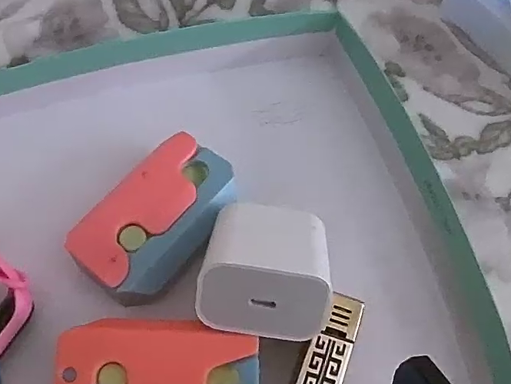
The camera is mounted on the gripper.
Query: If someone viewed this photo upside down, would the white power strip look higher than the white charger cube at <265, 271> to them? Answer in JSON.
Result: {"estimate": "no"}
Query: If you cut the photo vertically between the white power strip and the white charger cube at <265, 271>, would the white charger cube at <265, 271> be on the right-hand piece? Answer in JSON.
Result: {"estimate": "no"}
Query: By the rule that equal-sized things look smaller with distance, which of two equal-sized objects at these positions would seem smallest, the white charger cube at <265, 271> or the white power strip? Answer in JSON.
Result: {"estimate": "the white power strip"}
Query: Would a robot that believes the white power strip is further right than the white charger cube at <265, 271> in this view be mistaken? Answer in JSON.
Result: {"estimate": "no"}
